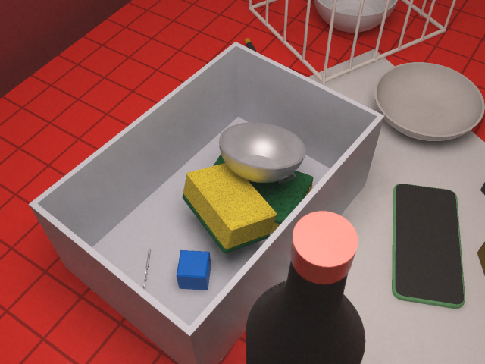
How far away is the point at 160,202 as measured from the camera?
2.036 feet

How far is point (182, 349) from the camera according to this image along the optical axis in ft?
1.481

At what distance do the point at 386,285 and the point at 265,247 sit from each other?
7.06 inches

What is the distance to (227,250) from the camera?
0.517m

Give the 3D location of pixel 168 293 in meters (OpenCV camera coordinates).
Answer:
(-0.078, 0.117, 0.549)

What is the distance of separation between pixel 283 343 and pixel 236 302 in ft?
0.522

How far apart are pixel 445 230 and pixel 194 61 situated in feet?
1.413

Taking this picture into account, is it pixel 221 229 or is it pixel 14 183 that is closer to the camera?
pixel 221 229

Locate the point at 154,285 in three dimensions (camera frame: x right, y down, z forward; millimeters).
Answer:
(-94, 110, 554)

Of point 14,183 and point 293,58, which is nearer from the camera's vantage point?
point 14,183

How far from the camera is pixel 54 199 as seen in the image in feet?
1.618

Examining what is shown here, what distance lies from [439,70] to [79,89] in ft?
1.658

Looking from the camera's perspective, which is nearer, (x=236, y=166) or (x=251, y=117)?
(x=236, y=166)

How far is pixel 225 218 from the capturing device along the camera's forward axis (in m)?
0.505

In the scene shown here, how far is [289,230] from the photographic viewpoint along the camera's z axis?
0.470 metres

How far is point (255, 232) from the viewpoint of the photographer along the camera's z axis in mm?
524

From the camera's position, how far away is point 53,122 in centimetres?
70.9
